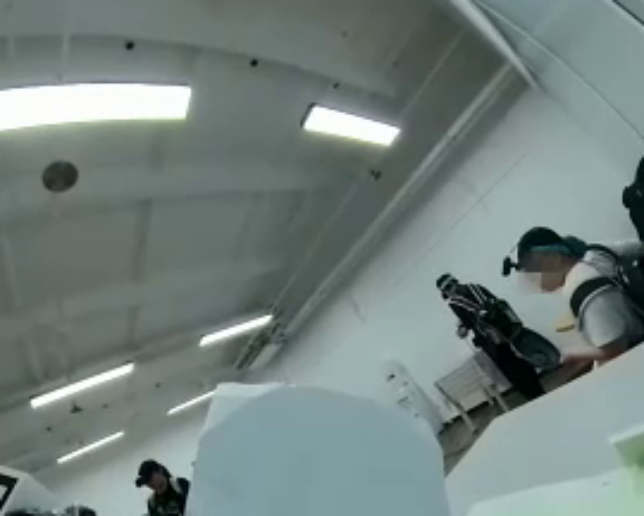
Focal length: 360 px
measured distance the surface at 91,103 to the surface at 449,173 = 412 cm
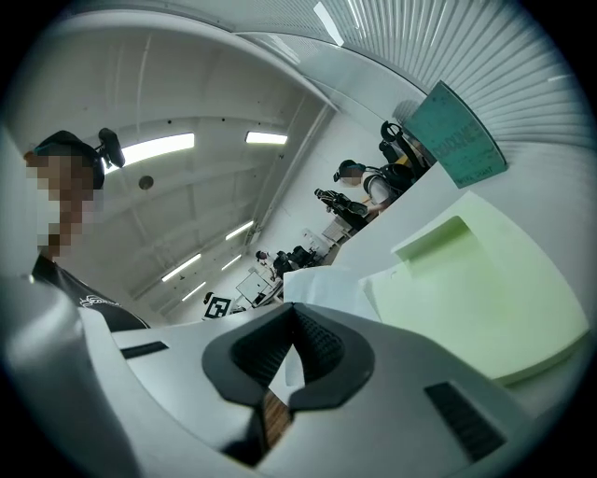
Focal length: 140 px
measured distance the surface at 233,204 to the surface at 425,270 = 530 cm
